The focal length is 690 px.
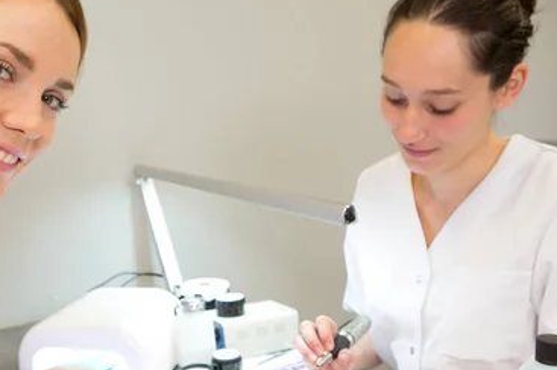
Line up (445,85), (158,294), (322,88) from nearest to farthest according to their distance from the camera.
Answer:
(445,85), (158,294), (322,88)

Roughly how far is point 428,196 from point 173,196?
2.89 feet

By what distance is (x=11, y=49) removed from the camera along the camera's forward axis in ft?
2.53

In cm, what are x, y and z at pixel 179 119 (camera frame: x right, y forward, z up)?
(-28, 195, 19)

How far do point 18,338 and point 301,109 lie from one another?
1.12 meters

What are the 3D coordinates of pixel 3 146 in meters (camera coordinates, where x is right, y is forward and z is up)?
(-0.33, 0.81, 0.05)

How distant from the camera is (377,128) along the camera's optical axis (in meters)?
2.47

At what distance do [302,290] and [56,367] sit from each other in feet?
4.07

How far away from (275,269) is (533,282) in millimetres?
1153

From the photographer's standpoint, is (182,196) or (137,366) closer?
(137,366)

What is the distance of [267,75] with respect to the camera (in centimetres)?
215

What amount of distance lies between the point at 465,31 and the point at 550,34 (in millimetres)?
2185

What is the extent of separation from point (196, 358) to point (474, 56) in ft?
2.37

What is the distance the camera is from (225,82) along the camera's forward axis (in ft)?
6.69

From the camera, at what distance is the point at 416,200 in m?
1.33

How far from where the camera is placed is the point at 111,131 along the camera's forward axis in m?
1.82

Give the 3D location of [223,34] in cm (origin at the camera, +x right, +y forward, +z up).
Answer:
(-16, 203, 44)

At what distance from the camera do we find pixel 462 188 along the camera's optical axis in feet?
4.10

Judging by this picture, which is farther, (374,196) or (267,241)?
(267,241)

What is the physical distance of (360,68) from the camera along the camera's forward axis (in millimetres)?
2389

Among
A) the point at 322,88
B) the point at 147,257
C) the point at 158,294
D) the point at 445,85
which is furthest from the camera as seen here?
the point at 322,88

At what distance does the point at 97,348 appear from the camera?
1.20 meters

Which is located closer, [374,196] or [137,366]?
[137,366]
